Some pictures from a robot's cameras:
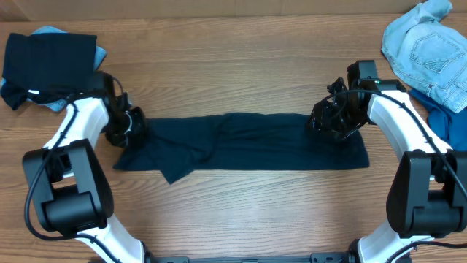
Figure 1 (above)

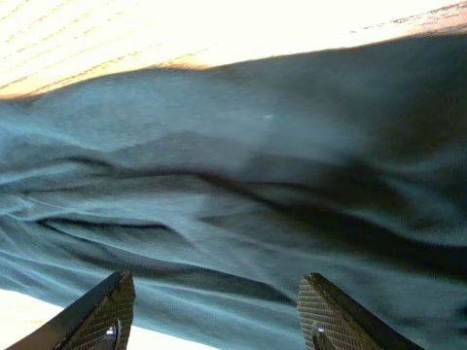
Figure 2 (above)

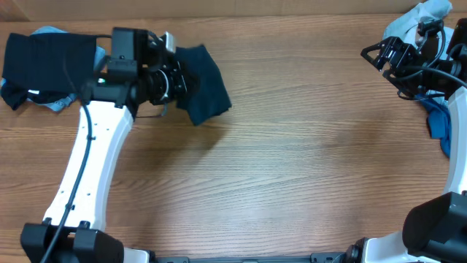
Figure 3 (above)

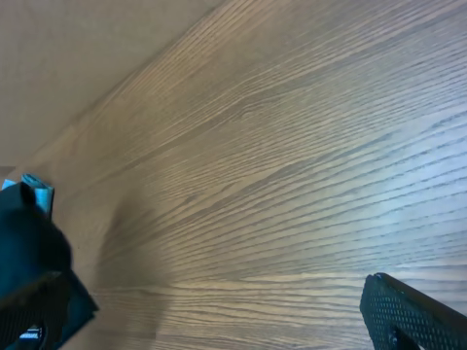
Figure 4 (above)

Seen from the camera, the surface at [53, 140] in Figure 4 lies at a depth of 76.3 cm.
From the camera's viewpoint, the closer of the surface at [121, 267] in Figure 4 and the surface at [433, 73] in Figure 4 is the surface at [433, 73] in Figure 4.
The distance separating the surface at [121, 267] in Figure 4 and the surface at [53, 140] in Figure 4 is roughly 41.2 cm.
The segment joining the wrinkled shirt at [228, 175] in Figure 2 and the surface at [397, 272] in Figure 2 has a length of 8.3 cm.
